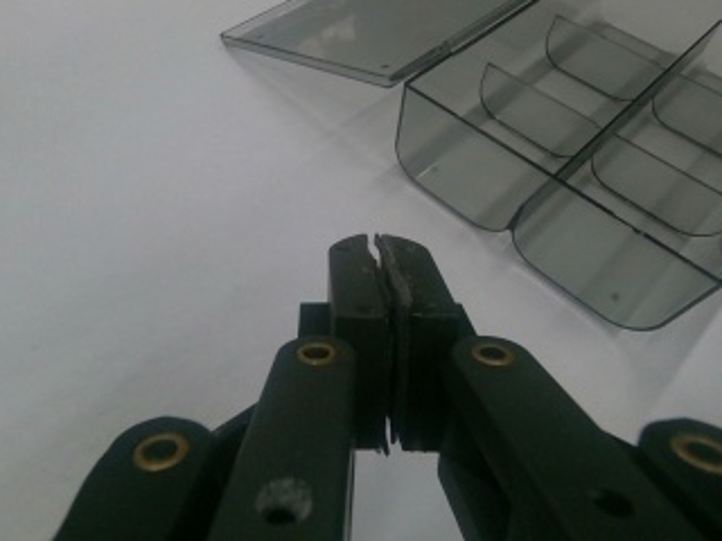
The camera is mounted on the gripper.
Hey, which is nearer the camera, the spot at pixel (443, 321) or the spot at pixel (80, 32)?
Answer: The nearer one is the spot at pixel (443, 321).
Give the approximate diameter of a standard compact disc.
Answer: A standard compact disc is about 12 centimetres in diameter.
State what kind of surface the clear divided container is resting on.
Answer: A plain white surface
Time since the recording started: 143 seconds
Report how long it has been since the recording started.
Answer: It has been 143 seconds since the recording started.
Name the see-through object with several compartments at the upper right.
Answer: An open compartment box
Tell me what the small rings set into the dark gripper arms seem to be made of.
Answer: They seem to be made of a brass-coloured metal.
